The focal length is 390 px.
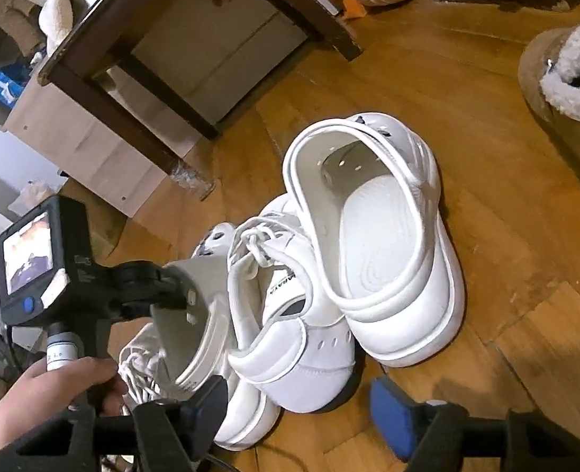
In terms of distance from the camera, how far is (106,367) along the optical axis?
9.59 inches

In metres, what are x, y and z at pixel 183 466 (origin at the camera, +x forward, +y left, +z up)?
(0.063, 0.020, -0.041)

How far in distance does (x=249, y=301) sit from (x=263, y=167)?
41.1 cm

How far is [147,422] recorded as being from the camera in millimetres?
80

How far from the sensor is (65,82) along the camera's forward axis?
637mm

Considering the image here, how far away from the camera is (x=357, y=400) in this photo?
0.276 meters

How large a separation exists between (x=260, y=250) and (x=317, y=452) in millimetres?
165

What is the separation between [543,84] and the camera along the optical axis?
0.709ft

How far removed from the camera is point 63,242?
23.9 cm

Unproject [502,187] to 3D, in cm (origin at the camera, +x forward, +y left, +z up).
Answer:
(29.8, -17.2, 4.4)

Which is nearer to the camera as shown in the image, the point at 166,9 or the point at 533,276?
the point at 533,276

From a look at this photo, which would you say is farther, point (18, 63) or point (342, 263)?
point (18, 63)

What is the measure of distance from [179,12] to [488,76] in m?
0.848

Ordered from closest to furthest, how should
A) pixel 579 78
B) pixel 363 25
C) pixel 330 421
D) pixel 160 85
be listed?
pixel 579 78
pixel 330 421
pixel 363 25
pixel 160 85

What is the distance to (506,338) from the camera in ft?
0.733

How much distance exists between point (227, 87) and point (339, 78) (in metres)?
0.487

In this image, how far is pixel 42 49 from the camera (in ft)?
3.369

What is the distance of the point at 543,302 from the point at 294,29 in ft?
3.428

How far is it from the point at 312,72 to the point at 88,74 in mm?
471

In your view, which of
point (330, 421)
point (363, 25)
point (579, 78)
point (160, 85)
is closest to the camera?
point (579, 78)

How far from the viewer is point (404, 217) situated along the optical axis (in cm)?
27.9

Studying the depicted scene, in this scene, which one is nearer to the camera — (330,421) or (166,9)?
(330,421)

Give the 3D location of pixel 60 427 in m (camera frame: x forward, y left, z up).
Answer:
(0.073, 0.052, -0.041)
